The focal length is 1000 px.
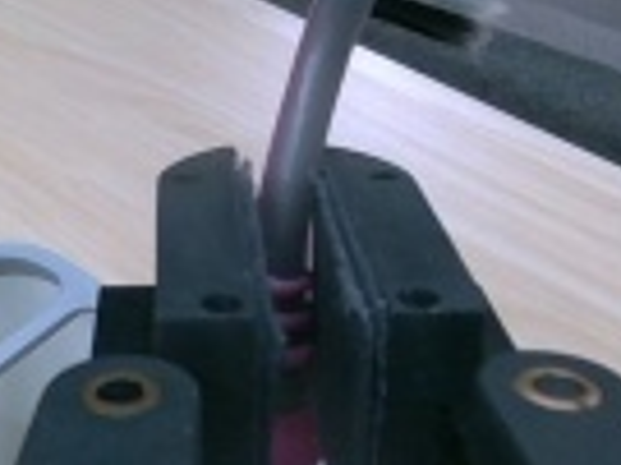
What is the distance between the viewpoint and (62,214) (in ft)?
1.463

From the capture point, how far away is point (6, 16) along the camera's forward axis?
0.557 m

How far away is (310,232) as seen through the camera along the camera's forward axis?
0.106m

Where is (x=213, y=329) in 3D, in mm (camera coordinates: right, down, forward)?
(-8, 7, 79)

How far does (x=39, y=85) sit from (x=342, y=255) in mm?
454

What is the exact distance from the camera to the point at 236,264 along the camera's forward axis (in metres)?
0.086

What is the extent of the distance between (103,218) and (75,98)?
0.092 m

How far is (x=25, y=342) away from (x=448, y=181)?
263 mm

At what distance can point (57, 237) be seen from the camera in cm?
43.5

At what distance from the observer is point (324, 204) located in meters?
0.100

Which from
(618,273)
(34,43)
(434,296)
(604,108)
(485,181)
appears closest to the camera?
(434,296)

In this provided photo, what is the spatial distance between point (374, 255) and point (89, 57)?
0.473m

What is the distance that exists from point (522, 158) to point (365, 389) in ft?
1.368

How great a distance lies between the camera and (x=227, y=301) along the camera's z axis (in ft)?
0.267

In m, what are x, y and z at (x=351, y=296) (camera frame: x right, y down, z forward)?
(0.003, 0.005, 0.085)

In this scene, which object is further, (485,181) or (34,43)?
(34,43)

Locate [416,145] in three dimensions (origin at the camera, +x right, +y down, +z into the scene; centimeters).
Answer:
(4.9, -4.3, 49.0)

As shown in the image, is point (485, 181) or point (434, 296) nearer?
point (434, 296)

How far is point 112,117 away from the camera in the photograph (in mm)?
495

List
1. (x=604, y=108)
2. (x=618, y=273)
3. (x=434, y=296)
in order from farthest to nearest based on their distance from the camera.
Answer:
1. (x=604, y=108)
2. (x=618, y=273)
3. (x=434, y=296)

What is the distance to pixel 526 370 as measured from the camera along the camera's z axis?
75 millimetres
